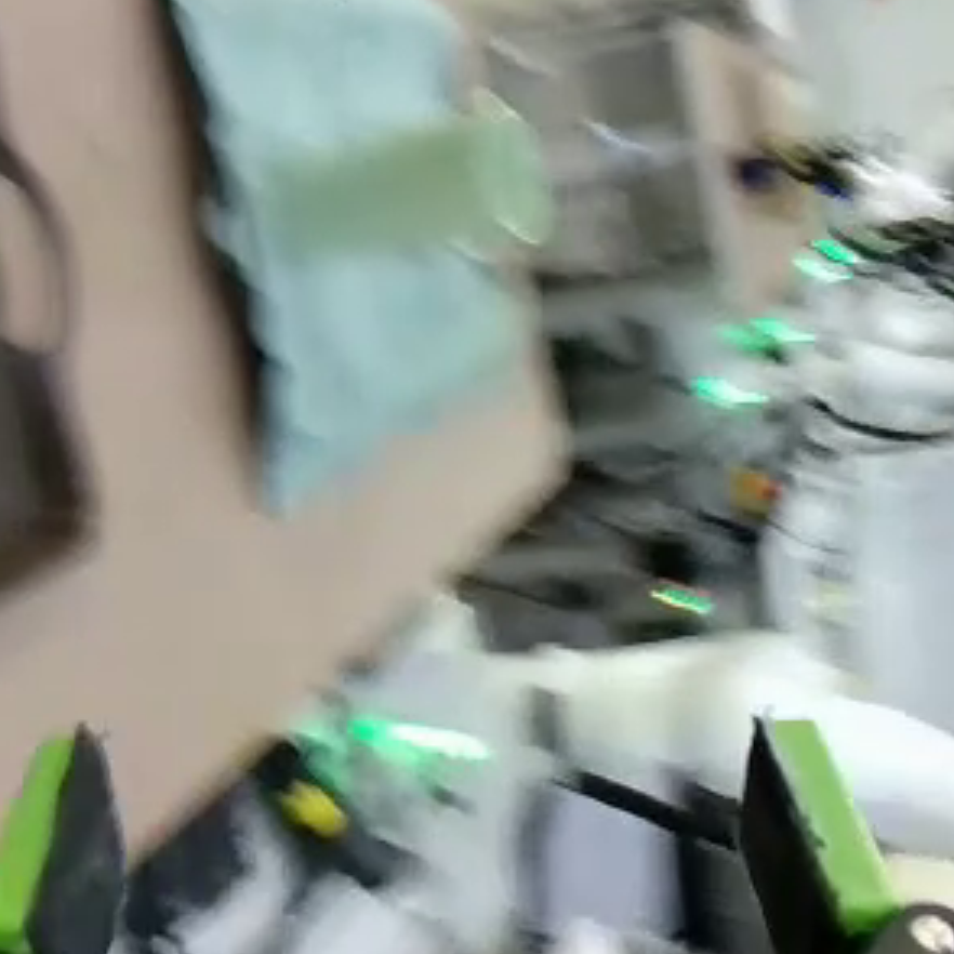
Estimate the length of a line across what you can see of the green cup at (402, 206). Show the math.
Actual size ≈ 17.4 cm
Edges: (292, 246), (539, 157)
Size in the image = √((539 − 292)² + (246 − 157)²) = 263 px
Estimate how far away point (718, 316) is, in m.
2.694
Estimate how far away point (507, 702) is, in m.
1.040
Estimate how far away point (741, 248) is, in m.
2.415
